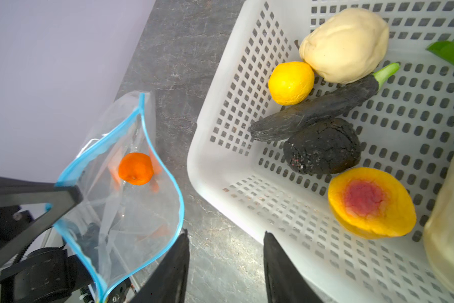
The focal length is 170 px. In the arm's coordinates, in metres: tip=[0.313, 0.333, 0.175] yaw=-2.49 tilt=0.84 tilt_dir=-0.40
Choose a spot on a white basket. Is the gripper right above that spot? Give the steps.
White basket: pixel (410, 122)
Where the gripper would land: (259, 222)
Error right in the image ≈ 0.144 m
Error up in the image ≈ 0.090 m
Image right, in the arm's axes = (cos(yaw), sin(yaw)) = (cos(-2.49), sin(-2.49)) = (-0.795, -0.606)
Image up, in the arm's axes = (-sin(yaw), cos(yaw)) = (0.606, -0.795)
Move = error right × image right + error up × image up = 0.144 × (-0.795, -0.606) + 0.090 × (0.606, -0.795) = (-0.060, -0.159) m
Goal = tip + move = (0.313, 0.333) + (-0.060, -0.159) = (0.253, 0.174) m
Length of the move = √((-0.060)² + (-0.159)²) = 0.170 m
Lined up (within 0.02 m)? 0.170 ≥ 0.02, so no
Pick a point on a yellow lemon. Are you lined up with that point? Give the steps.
Yellow lemon: pixel (291, 82)
Where the gripper would land: (259, 222)
Error right in the image ≈ 0.034 m
Error up in the image ≈ 0.142 m
Image right, in the arm's axes = (cos(yaw), sin(yaw)) = (cos(-2.49), sin(-2.49)) = (-0.795, -0.606)
Image up, in the arm's axes = (-sin(yaw), cos(yaw)) = (0.606, -0.795)
Move = error right × image right + error up × image up = 0.034 × (-0.795, -0.606) + 0.142 × (0.606, -0.795) = (0.059, -0.133) m
Goal = tip + move = (0.313, 0.333) + (0.059, -0.133) = (0.372, 0.200) m
Length of the move = √(0.059² + (-0.133)²) = 0.145 m
Lined up (within 0.02 m)? 0.145 ≥ 0.02, so no
